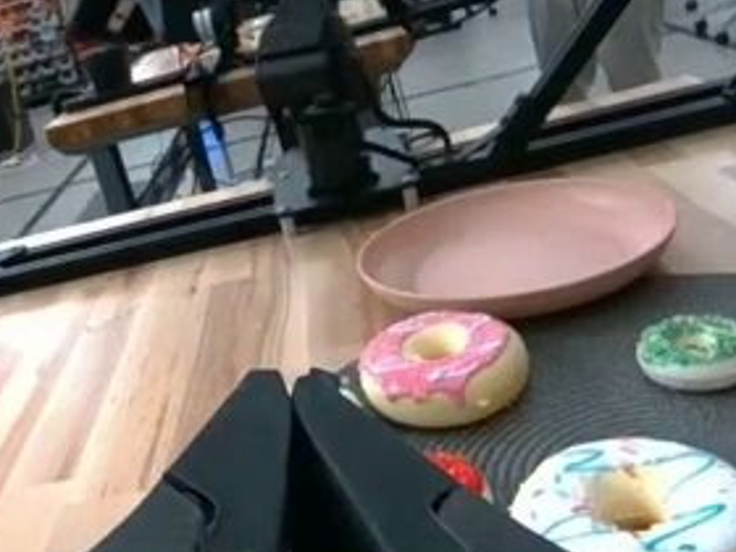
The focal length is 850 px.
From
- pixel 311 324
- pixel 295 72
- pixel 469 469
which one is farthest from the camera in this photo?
pixel 295 72

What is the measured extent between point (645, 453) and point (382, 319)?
24.4 centimetres

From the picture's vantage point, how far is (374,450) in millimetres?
81

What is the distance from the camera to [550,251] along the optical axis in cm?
58.7

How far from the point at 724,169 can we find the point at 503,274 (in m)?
0.215

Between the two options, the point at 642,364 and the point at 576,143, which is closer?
the point at 642,364

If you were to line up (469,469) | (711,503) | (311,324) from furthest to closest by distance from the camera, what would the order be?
(311,324), (469,469), (711,503)

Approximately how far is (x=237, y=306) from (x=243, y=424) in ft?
1.840

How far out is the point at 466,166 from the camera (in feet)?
2.502

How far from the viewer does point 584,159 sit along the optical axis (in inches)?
29.96

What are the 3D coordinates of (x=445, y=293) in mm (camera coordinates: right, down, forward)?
(47, 11, 565)

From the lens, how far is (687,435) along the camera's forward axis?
1.287 ft

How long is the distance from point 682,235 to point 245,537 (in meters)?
0.562

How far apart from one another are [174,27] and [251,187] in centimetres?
36.6

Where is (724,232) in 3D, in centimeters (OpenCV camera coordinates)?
(21.7, -2.7, 57.5)

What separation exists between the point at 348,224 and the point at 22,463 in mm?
358

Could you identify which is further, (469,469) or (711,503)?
(469,469)

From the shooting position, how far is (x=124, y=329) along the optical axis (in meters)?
0.641

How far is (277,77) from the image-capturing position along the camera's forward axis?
71.1cm

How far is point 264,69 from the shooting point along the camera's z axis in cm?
71.2

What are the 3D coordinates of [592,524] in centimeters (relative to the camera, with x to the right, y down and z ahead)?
(7.5, 8.5, 31.0)

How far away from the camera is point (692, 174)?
2.223ft

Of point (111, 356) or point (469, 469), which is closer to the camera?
point (469, 469)
